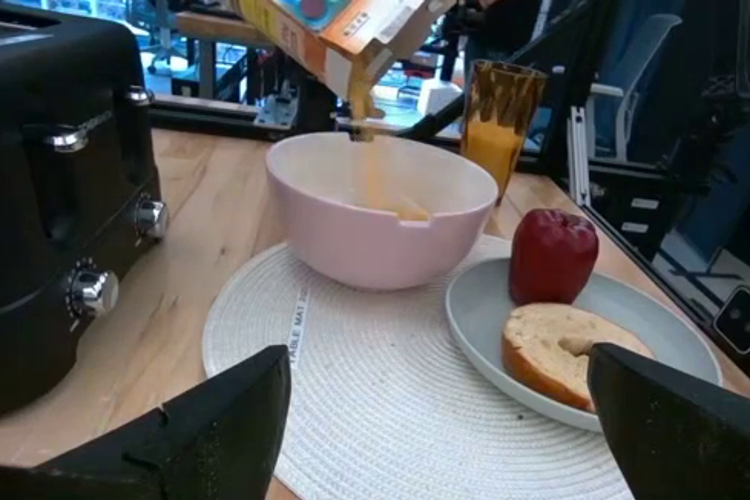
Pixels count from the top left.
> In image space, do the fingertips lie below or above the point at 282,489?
above
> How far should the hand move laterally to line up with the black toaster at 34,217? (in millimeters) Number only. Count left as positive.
+186
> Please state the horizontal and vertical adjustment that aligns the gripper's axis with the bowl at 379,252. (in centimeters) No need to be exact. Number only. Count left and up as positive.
[+2, -4]
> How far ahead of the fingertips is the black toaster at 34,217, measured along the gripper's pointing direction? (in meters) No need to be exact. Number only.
0.14
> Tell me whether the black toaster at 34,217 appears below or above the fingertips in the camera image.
above
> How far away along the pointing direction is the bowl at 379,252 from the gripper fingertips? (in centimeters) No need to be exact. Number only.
23
